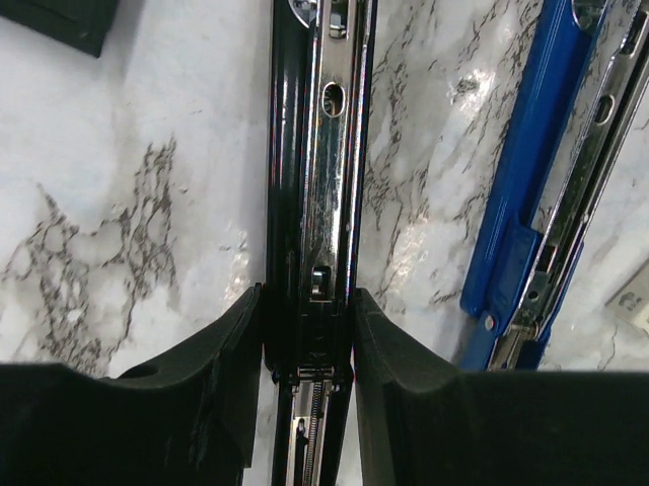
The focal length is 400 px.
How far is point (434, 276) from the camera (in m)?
0.179
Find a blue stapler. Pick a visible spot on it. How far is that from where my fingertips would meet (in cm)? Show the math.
Where the fingertips would meet: at (310, 298), depth ≈ 14.9 cm
Blue stapler: at (584, 75), depth ≈ 13.5 cm
Forward = object depth − fingertip depth = 13.5 − 14.9 = -1.4 cm
Right of the fingertips ≈ 9.5 cm
Down from the fingertips ≈ -7.8 cm
Distance = √(forward² + right² + down²) = √((-1.4)² + 9.5² + (-7.8)²) = 12.4 cm
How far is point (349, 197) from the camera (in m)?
0.124
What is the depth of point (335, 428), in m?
0.136
